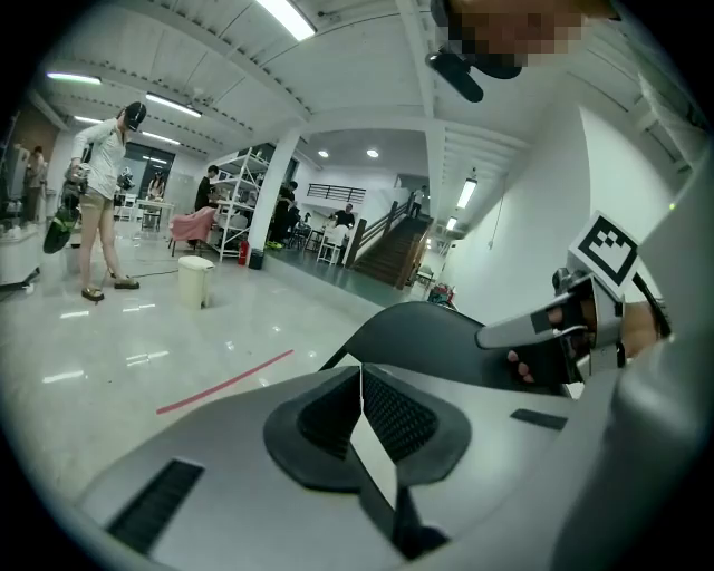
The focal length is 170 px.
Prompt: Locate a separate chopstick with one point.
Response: no separate chopstick in view

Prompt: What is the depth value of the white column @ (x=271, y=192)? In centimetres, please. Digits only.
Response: 262

